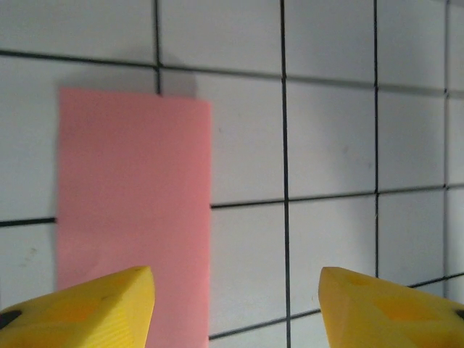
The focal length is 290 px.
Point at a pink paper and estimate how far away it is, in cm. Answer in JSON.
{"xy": [134, 157], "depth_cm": 19.3}
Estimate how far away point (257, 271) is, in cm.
23.0
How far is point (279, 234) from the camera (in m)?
0.236
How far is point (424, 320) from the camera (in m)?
0.061
